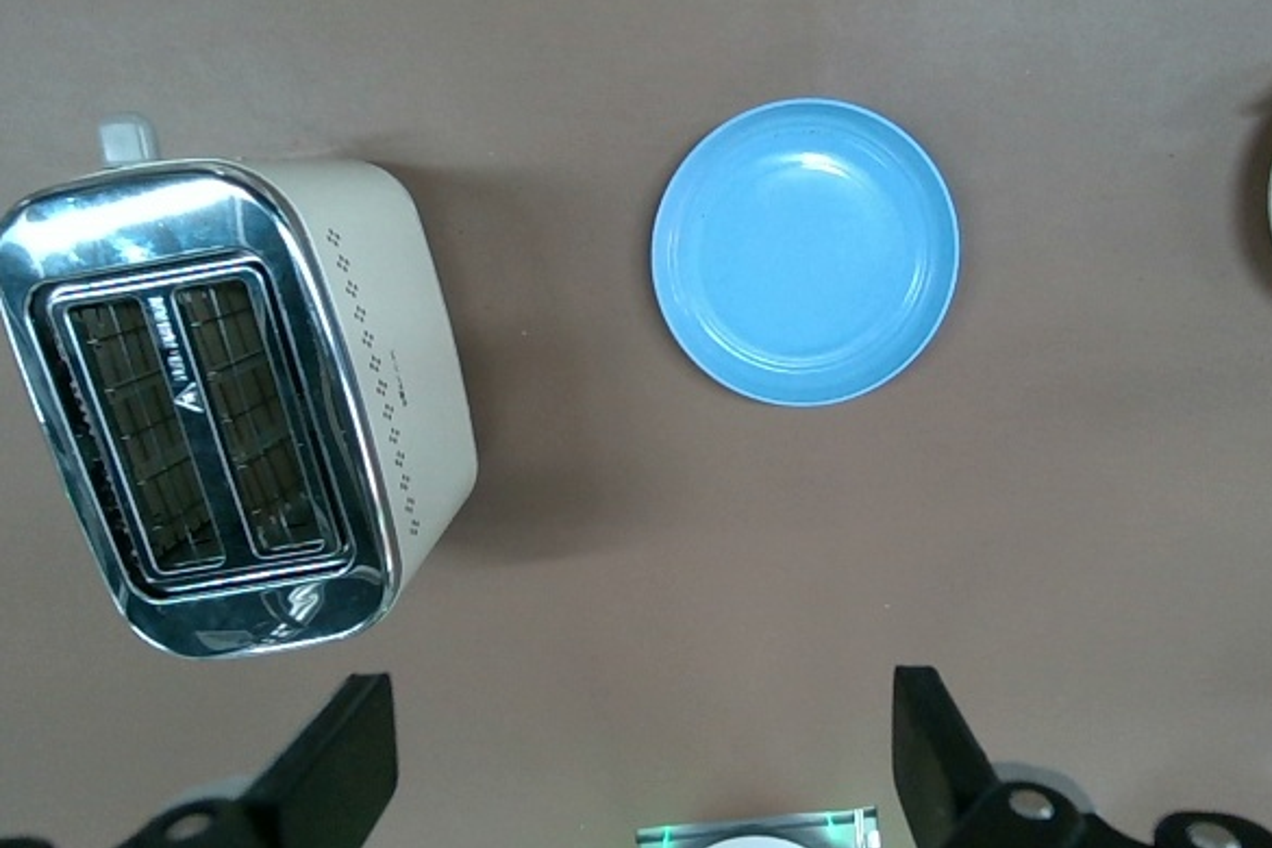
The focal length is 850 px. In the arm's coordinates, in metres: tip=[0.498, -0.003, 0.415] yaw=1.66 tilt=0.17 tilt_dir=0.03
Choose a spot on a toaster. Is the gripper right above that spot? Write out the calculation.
Toaster: pixel (229, 327)
Where the gripper would land: (692, 305)
Gap right in the picture ≈ -0.221 m
Gap up in the picture ≈ 0.023 m, after correcting for the viewing angle (in raw pixels, the point is below the landing spot)
Picture right, in the arm's axes = (cos(yaw), sin(yaw)) = (cos(1.66), sin(1.66)) = (-0.089, 0.996)
Picture up, in the arm's axes = (-sin(yaw), cos(yaw)) = (-0.996, -0.089)
Move = gap right × picture right + gap up × picture up = -0.221 × (-0.089, 0.996) + 0.023 × (-0.996, -0.089) = (-0.003, -0.222) m
Goal = tip + move = (0.498, -0.003) + (-0.003, -0.222) = (0.495, -0.225) m
Length of the move = √((-0.003)² + (-0.222)²) = 0.222 m
Lined up (within 0.02 m)? 0.222 ≥ 0.02, so no
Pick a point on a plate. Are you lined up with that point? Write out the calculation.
Plate: pixel (805, 235)
Where the gripper would land: (692, 305)
Gap right in the picture ≈ 0.075 m
Gap up in the picture ≈ 0.043 m
Picture right, in the arm's axes = (cos(yaw), sin(yaw)) = (cos(1.66), sin(1.66)) = (-0.089, 0.996)
Picture up, in the arm's axes = (-sin(yaw), cos(yaw)) = (-0.996, -0.089)
Move = gap right × picture right + gap up × picture up = 0.075 × (-0.089, 0.996) + 0.043 × (-0.996, -0.089) = (-0.050, 0.071) m
Goal = tip + move = (0.498, -0.003) + (-0.050, 0.071) = (0.448, 0.068) m
Length of the move = √((-0.050)² + 0.071²) = 0.087 m
Lined up (within 0.02 m)? 0.087 ≥ 0.02, so no
